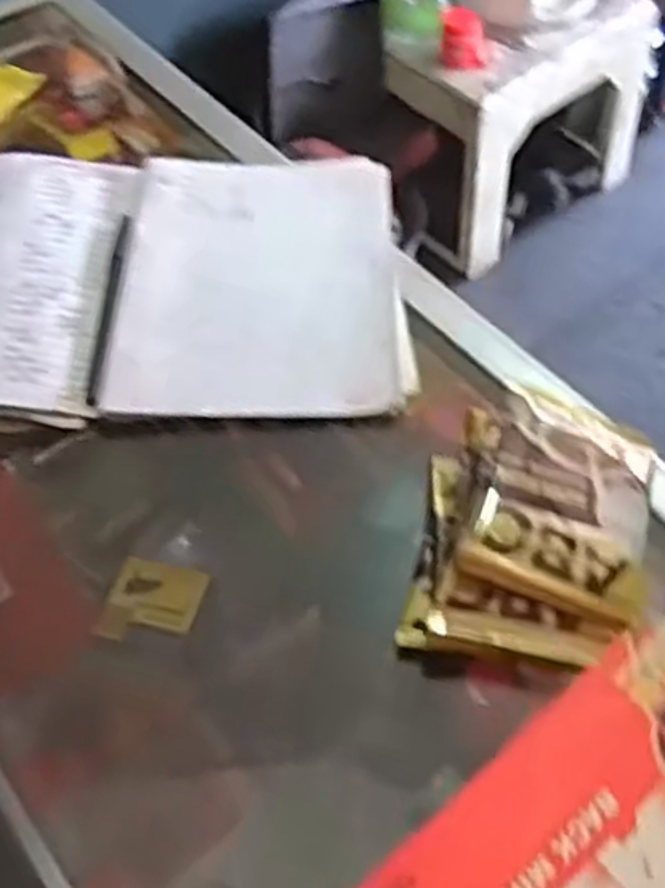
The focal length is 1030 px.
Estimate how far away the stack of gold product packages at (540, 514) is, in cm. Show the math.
Edge pixels: (529, 391), (529, 664)
Physical size ≈ 12.9 cm
Size in the image = 664 − 391 = 273 px
Distance from the camera = focal length × physical size / size in the image = 1030 × 12.9 / 273 = 48.7 cm
